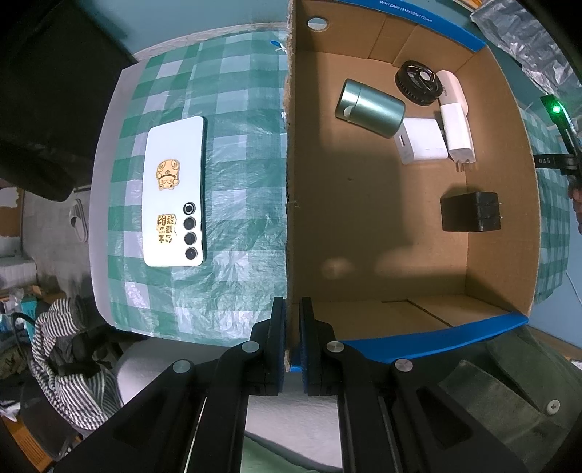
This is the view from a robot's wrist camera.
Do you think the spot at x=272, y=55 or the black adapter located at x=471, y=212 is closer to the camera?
Checking the spot at x=272, y=55 against the black adapter located at x=471, y=212, the one with less depth is the black adapter located at x=471, y=212.
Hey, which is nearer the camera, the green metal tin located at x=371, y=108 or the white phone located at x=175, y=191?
Between the green metal tin located at x=371, y=108 and the white phone located at x=175, y=191, the one more in the foreground is the green metal tin.
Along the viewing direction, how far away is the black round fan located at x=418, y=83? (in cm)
The depth of the black round fan located at x=418, y=83 is 17.5 centimetres.
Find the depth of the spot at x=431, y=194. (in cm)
The spot at x=431, y=194 has a depth from the camera of 20.9 centimetres.
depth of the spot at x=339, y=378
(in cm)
The scene depth at the spot at x=339, y=378 is 6.8 centimetres.
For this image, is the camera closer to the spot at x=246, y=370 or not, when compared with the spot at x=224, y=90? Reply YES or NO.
YES
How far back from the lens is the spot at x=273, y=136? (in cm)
Along the camera's viewing axis, the spot at x=273, y=136 is 20.7 centimetres out.
